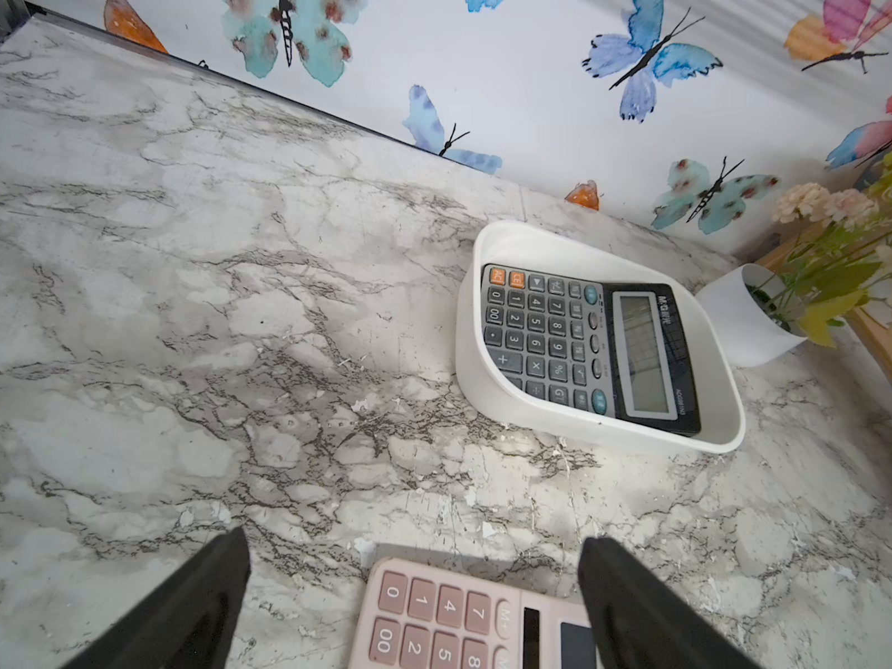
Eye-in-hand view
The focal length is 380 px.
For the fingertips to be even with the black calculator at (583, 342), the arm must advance 22.4 cm.
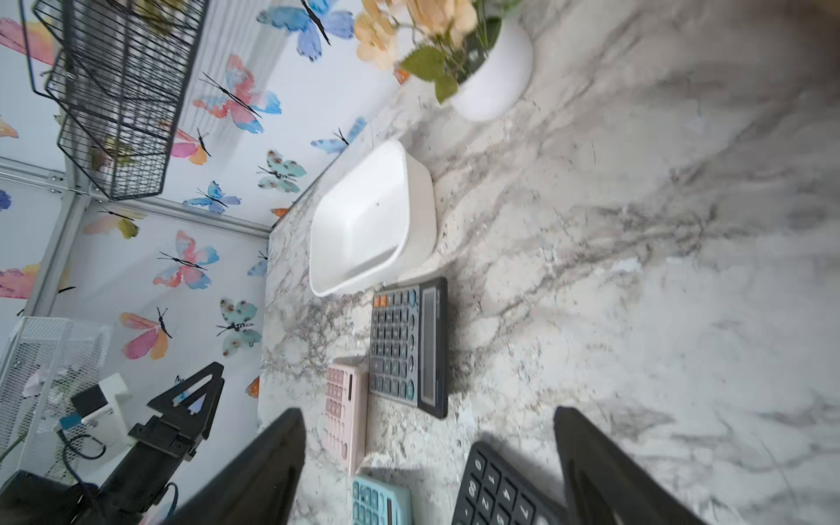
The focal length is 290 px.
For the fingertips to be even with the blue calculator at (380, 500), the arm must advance 12.4 cm.
